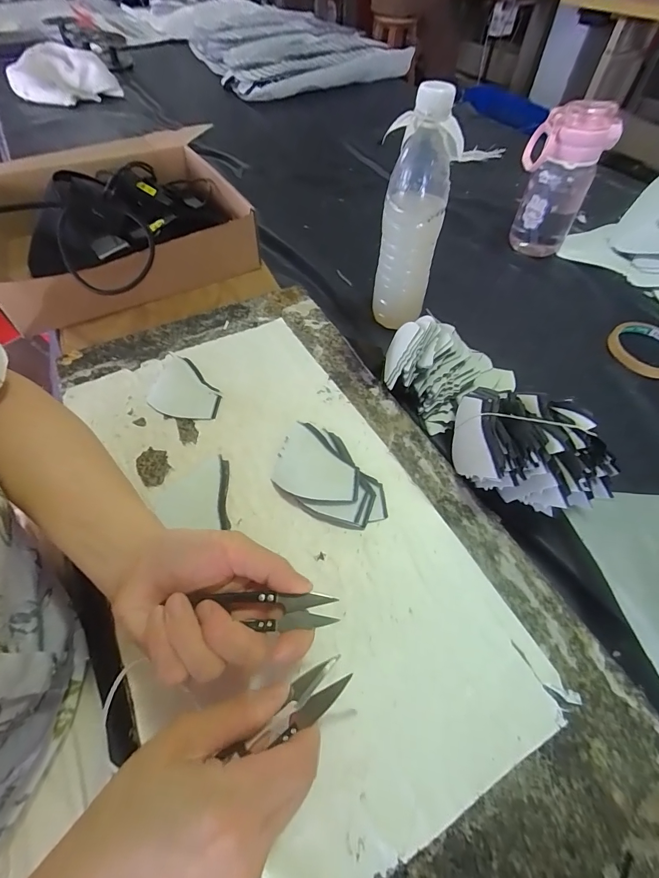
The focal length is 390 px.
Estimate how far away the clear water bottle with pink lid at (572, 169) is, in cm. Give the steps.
Opposite edges: (596, 100), (514, 251)
Real size: about 25.1 cm
Apparent size = sqrt((596 - 514)^2 + (251 - 100)^2) = 172 px
Distance from the camera = focal length * real size / apparent size = 390 * 25.1 / 172 = 56.9 cm
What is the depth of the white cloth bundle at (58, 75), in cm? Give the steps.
Opposite edges: (6, 77), (122, 89)
Real size: about 29.5 cm
Apparent size = sqrt((122 - 6)^2 + (89 - 77)^2) = 117 px
Distance from the camera = focal length * real size / apparent size = 390 * 29.5 / 117 = 98.3 cm
